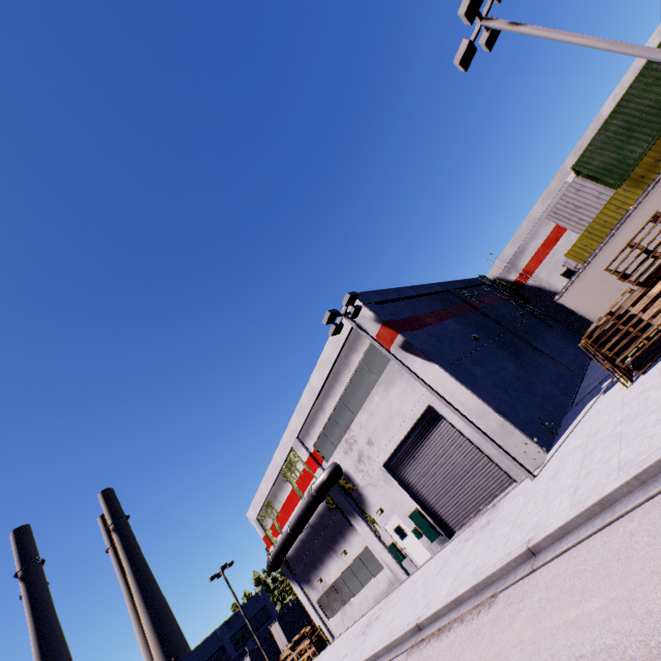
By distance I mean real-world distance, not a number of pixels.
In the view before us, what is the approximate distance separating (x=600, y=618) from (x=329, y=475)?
1678 centimetres

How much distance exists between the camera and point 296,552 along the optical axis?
82.2 ft

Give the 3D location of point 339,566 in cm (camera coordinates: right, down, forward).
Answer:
(58, 1569, 2197)

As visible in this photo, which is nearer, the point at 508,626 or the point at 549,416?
the point at 508,626

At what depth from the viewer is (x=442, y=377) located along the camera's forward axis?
579 inches

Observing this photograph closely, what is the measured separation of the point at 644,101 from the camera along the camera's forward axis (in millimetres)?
16953

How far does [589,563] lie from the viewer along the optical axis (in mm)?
5578

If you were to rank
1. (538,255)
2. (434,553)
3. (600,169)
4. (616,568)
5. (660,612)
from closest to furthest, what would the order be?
1. (660,612)
2. (616,568)
3. (434,553)
4. (600,169)
5. (538,255)

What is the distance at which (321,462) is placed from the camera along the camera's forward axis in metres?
21.5

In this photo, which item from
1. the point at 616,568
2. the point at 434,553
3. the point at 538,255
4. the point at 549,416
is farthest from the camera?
the point at 538,255

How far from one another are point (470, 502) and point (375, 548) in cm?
722

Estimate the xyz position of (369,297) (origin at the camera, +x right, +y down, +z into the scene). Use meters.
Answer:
(2.09, -1.75, 17.83)

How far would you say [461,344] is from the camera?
18078 mm

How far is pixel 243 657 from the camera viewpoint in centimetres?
4450

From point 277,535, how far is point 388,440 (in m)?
15.8

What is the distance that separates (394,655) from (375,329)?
12.0m

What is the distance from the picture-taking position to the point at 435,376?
14930 millimetres

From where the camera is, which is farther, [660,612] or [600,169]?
[600,169]

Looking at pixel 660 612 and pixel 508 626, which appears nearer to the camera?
pixel 660 612

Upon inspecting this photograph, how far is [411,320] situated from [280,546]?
754 inches

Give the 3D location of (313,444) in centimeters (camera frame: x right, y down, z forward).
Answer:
(-112, 752, 2178)

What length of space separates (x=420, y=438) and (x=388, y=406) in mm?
2179

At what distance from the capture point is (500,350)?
19.5 meters
